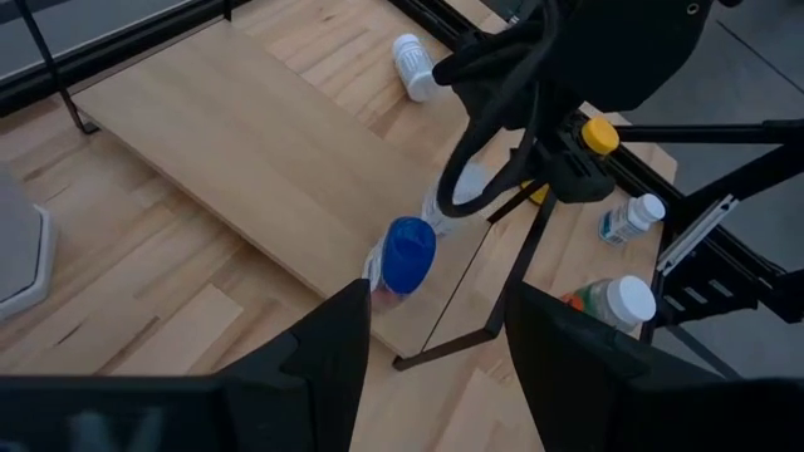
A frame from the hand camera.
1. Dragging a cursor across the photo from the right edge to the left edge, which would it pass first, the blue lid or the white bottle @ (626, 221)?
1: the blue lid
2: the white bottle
2
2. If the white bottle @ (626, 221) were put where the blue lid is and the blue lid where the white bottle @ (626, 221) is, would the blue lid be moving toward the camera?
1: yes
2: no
2
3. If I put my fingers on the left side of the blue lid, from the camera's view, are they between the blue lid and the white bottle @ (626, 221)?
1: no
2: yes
1
